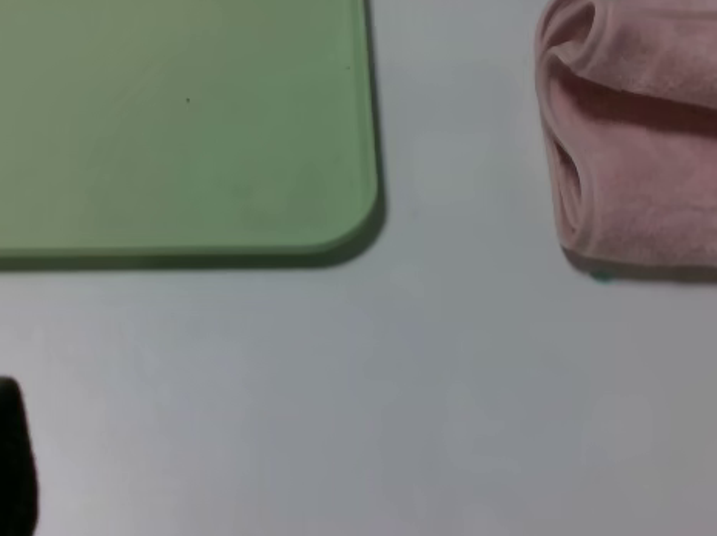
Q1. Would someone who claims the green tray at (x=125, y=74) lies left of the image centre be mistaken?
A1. No

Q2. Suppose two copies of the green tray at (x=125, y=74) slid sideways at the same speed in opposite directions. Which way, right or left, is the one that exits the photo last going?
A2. Right

